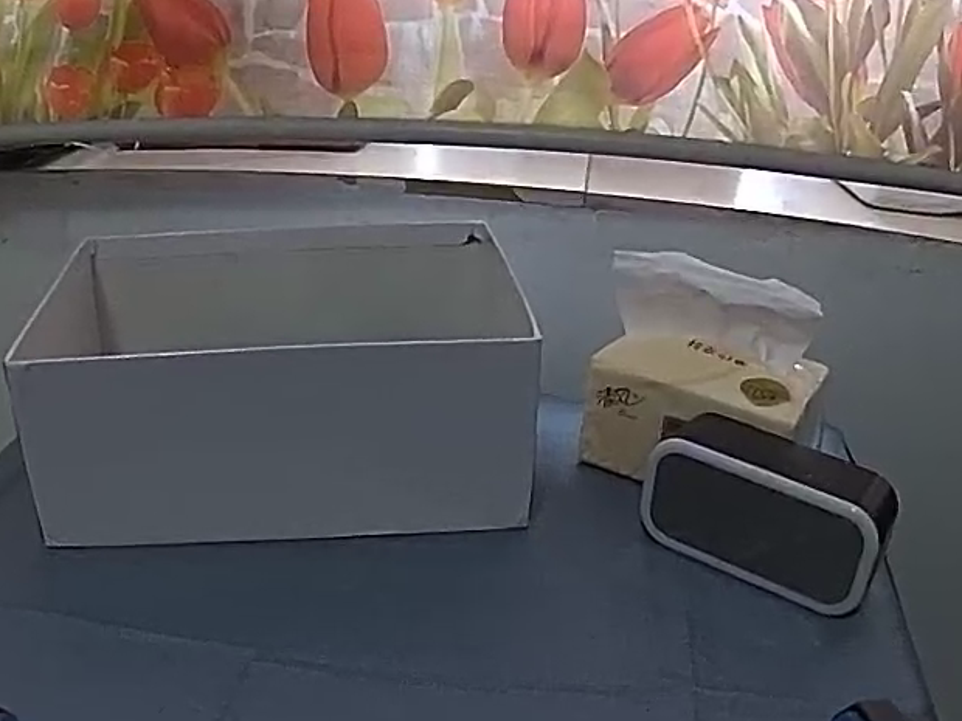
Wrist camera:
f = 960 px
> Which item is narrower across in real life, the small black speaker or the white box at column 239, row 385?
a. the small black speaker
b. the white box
a
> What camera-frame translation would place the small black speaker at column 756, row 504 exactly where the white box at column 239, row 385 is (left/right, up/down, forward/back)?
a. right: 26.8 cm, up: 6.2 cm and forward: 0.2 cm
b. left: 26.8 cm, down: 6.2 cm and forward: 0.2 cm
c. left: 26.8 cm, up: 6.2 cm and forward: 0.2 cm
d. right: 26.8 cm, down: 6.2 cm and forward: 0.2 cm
c
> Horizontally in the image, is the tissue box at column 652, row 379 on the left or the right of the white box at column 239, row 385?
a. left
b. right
b
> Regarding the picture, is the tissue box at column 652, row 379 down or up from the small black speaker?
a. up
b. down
a
